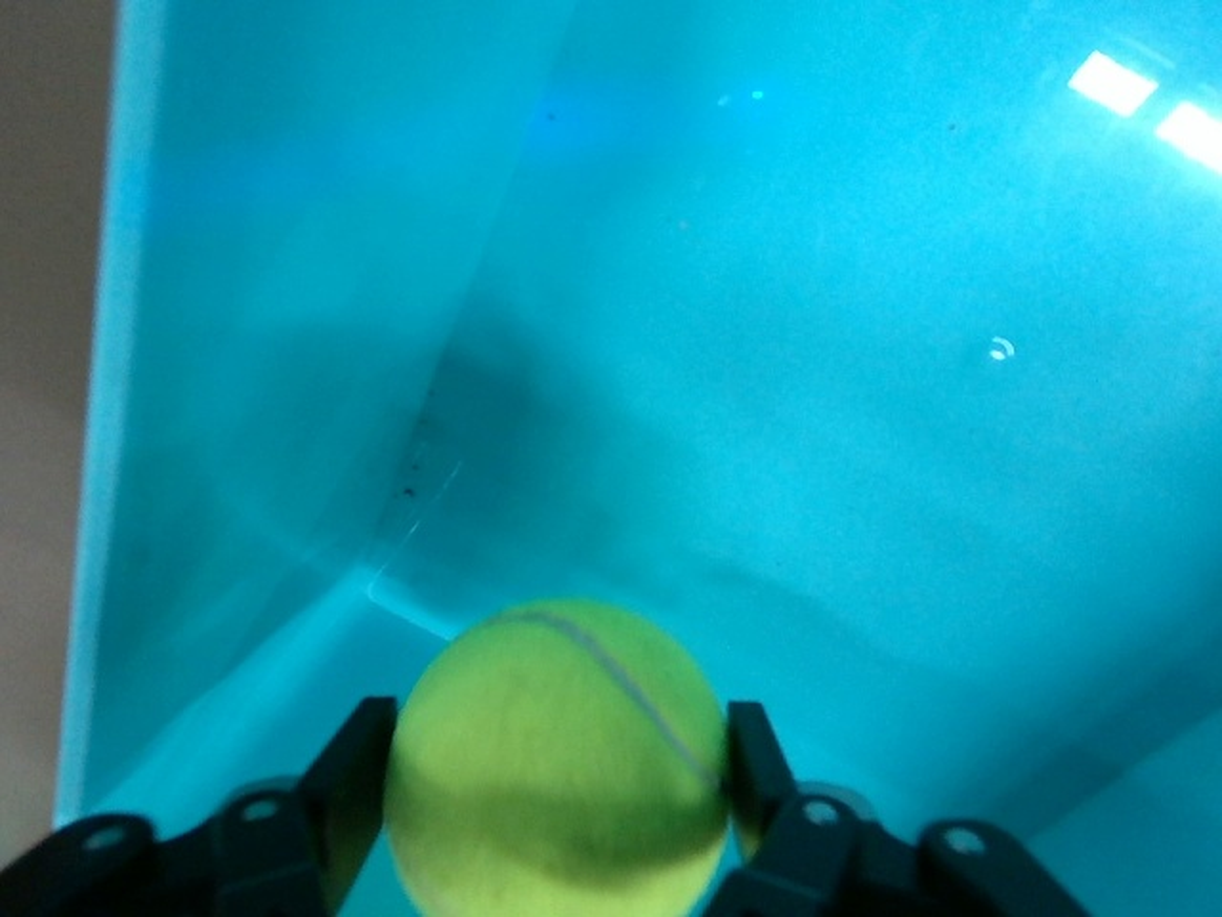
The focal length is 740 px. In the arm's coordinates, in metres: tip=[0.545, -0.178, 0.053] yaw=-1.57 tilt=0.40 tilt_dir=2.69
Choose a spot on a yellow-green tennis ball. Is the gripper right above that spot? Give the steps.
Yellow-green tennis ball: pixel (558, 755)
Going straight down, the gripper lands at: (609, 588)
Offset right in the picture ≈ 0.005 m (measured parallel to the ground, though from here the point appears left of the landing spot)
Offset up in the picture ≈ 0.022 m (measured parallel to the ground, though from here the point appears below the landing spot)
Picture right, in the arm's axes = (cos(yaw), sin(yaw)) = (cos(-1.57), sin(-1.57)) = (0.001, -1.000)
Picture up, in the arm's axes = (-sin(yaw), cos(yaw)) = (1.000, 0.001)
Move = offset right × picture right + offset up × picture up = 0.005 × (0.001, -1.000) + 0.022 × (1.000, 0.001) = (0.022, -0.005) m
Goal = tip + move = (0.545, -0.178) + (0.022, -0.005) = (0.567, -0.183) m
Distance to move = √(0.022² + (-0.005)²) = 0.023 m
Lined up (within 0.02 m)? 0.023 ≥ 0.02, so no
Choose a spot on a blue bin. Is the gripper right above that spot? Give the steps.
Blue bin: pixel (787, 329)
Going straight down, the gripper lands at: (609, 588)
Offset right in the picture ≈ 0.042 m
Offset up in the picture ≈ 0.077 m
Picture right, in the arm's axes = (cos(yaw), sin(yaw)) = (cos(-1.57), sin(-1.57)) = (0.001, -1.000)
Picture up, in the arm's axes = (-sin(yaw), cos(yaw)) = (1.000, 0.001)
Move = offset right × picture right + offset up × picture up = 0.042 × (0.001, -1.000) + 0.077 × (1.000, 0.001) = (0.077, -0.042) m
Goal = tip + move = (0.545, -0.178) + (0.077, -0.042) = (0.622, -0.220) m
Distance to move = √(0.077² + (-0.042)²) = 0.088 m
Lined up (within 0.02 m)? 0.088 ≥ 0.02, so no
